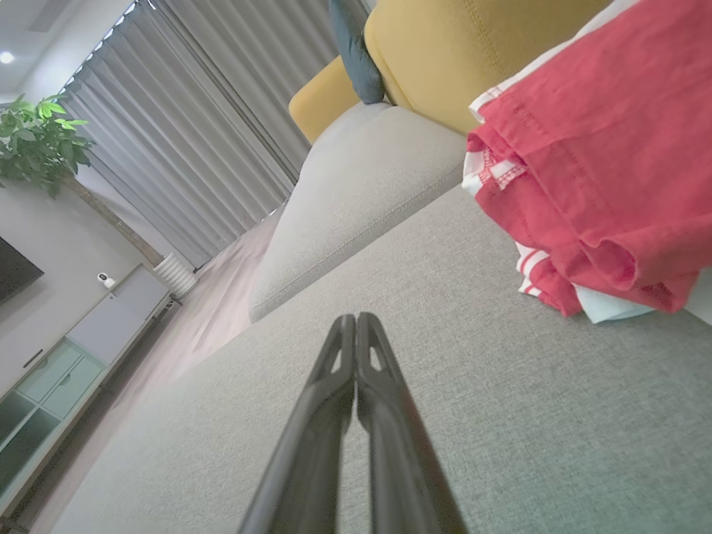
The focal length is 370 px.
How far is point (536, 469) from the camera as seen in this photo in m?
0.149

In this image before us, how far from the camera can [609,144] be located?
16.4 centimetres

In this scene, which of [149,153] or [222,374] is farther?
[149,153]

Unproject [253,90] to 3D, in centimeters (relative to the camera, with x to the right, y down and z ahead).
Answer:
(-96.0, -163.8, 351.9)

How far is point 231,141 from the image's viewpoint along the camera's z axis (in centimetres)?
368.7

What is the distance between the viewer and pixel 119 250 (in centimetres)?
332.1

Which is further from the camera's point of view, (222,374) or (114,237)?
(114,237)

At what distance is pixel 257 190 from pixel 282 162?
1.322 feet

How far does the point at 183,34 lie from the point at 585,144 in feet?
13.283

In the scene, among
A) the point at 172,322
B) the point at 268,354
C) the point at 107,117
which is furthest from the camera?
the point at 107,117

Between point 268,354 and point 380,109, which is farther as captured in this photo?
point 380,109

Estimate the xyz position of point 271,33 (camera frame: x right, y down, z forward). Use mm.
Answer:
(-747, -2051, 3333)

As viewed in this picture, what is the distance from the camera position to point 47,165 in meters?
2.891

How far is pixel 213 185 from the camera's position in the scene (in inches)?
152.45

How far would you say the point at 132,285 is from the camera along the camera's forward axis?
2828 millimetres

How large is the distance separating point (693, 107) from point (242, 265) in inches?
113.46

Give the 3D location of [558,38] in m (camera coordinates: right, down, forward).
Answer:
(0.255, -0.287, 0.475)

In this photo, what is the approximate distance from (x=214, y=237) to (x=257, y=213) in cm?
58.7

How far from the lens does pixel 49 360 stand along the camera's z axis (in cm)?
201.5

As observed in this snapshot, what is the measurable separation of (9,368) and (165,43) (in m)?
2.903

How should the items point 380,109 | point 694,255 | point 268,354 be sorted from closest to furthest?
point 694,255
point 268,354
point 380,109

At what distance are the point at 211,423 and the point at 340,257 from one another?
37.7 centimetres

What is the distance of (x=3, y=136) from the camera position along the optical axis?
2.724 metres
